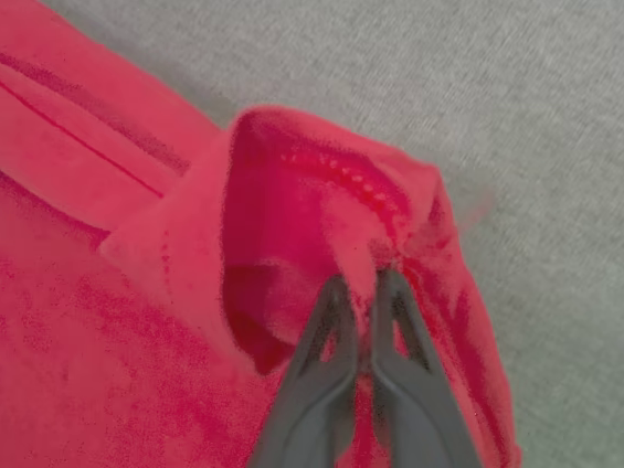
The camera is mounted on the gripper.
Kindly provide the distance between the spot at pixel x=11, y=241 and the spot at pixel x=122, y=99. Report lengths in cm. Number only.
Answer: 5.8
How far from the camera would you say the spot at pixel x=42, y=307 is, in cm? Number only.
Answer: 18.0
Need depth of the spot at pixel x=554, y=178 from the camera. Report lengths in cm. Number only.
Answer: 18.1
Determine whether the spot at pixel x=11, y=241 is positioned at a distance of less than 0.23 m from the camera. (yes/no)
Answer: Yes
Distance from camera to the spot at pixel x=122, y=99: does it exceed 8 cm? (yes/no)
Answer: Yes
